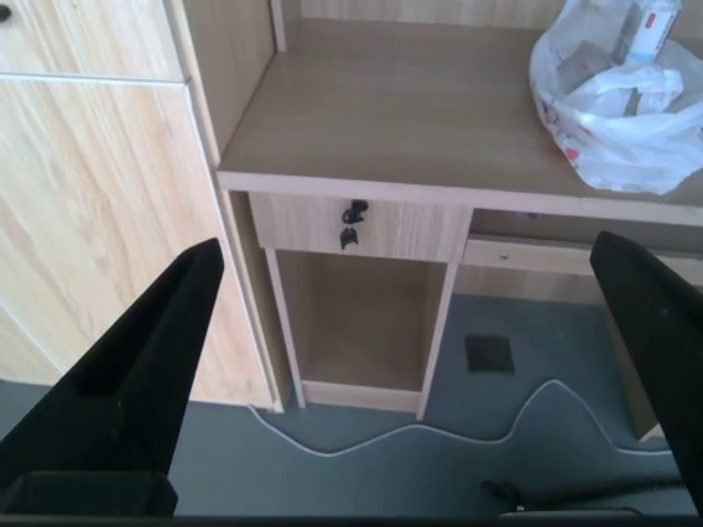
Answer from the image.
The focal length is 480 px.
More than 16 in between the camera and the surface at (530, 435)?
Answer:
Yes
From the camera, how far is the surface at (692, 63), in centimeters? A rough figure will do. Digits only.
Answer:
60
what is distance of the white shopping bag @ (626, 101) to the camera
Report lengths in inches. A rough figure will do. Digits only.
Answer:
20
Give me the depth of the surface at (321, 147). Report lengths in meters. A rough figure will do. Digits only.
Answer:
0.60
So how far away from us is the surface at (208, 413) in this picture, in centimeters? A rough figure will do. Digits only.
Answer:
105
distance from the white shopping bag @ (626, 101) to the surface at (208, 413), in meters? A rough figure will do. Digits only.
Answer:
0.95
